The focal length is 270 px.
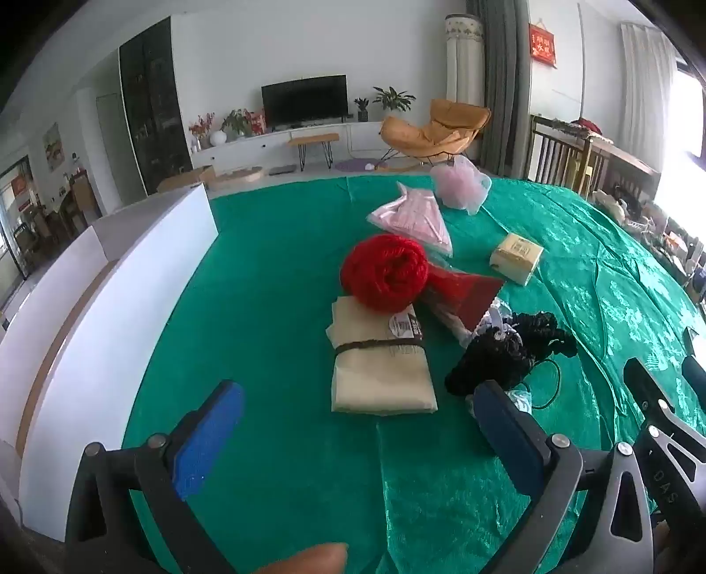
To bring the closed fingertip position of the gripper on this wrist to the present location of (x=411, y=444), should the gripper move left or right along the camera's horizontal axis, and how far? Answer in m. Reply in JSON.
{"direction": "right", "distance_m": 0.039}

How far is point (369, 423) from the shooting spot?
19.1 cm

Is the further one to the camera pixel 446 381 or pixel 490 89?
pixel 490 89

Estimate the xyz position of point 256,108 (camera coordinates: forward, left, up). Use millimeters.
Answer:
(2180, 1063, 2057)

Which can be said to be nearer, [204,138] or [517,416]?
[517,416]

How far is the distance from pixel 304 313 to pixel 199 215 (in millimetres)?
249

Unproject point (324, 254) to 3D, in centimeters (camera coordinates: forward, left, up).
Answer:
(35.6, 4.4, 6.5)

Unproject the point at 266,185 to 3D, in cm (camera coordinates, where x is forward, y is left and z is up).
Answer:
(220.1, 82.4, 107.0)

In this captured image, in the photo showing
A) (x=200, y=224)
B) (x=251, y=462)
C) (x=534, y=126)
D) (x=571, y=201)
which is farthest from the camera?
(x=534, y=126)

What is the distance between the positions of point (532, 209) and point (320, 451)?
57.3cm

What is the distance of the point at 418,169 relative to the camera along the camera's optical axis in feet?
7.083

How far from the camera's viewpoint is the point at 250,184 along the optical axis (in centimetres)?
226.2

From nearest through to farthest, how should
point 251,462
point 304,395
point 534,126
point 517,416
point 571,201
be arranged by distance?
1. point 517,416
2. point 251,462
3. point 304,395
4. point 571,201
5. point 534,126

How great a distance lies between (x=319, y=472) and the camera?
0.163 meters

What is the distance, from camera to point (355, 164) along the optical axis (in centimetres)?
239.8

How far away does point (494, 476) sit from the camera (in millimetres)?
148

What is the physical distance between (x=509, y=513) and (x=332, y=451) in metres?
0.139

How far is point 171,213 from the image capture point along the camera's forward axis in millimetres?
279

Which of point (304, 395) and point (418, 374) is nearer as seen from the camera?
point (418, 374)

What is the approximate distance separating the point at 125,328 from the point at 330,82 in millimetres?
2927

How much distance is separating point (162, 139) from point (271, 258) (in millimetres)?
3334

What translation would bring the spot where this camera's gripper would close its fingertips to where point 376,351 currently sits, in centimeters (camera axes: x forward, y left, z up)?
(6.1, -1.4, 0.1)

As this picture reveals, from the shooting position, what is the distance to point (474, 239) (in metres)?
0.371

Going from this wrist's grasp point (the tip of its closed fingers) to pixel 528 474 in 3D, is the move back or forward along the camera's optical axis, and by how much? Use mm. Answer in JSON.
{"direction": "back", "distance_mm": 75}

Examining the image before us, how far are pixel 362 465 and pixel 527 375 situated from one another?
163 mm

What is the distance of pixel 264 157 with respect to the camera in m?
2.441

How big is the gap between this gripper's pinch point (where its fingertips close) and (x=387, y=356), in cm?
6.1
